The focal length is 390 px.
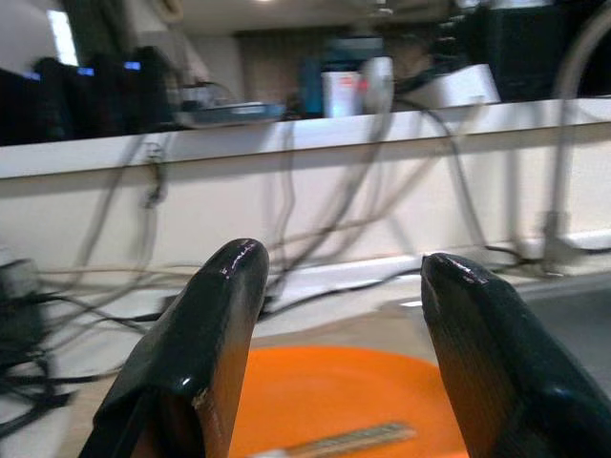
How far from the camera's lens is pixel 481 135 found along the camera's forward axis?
0.533m

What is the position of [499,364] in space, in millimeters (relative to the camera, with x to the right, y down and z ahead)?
(31, 22, 63)

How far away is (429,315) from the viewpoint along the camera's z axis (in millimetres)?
100

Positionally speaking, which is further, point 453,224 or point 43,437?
point 453,224

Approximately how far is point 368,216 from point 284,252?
0.414 ft

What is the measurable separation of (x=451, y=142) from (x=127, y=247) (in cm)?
45.4

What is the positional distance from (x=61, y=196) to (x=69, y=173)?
1.28 inches

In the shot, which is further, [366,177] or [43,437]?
[366,177]

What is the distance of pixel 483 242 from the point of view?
1.901 feet

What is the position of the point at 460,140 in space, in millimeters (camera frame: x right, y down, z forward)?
(210, -122, 532)

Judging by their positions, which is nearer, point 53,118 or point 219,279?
point 219,279

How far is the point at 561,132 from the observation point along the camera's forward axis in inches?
19.16

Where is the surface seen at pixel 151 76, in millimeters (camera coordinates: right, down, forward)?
(-196, -191, 485)

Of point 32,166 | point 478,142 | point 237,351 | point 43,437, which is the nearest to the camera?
point 237,351

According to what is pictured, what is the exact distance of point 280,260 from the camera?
0.522m

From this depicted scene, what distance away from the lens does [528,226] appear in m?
0.578

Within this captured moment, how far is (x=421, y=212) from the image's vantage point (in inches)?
21.66

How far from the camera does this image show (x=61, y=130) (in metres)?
0.494

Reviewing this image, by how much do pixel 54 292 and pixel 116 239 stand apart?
0.100 metres

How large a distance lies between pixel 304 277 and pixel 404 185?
187 mm

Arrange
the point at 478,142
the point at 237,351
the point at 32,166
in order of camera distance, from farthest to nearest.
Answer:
the point at 478,142 > the point at 32,166 > the point at 237,351

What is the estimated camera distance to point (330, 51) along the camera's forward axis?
52.2 cm

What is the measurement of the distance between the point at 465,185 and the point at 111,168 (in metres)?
0.469
